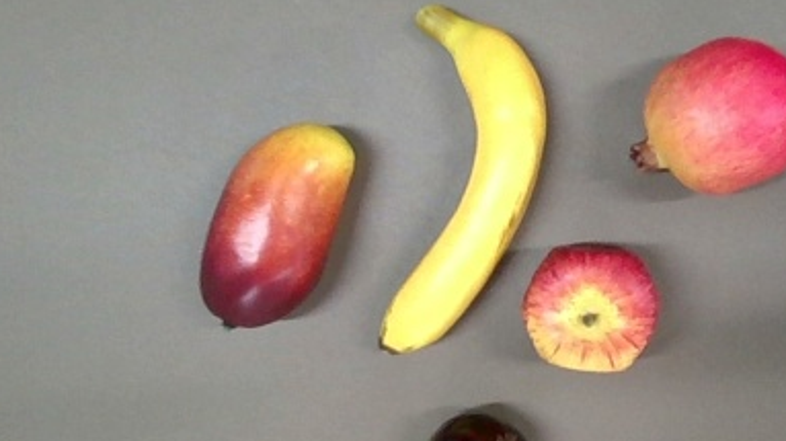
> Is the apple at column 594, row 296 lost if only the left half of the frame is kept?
yes
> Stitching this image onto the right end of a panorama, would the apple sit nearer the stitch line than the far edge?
no
